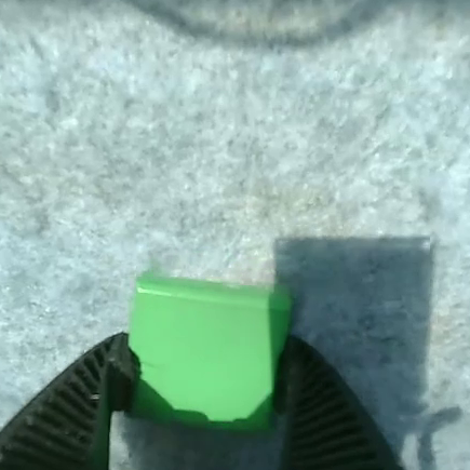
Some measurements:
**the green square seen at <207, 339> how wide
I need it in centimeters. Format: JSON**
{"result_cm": 3.4}

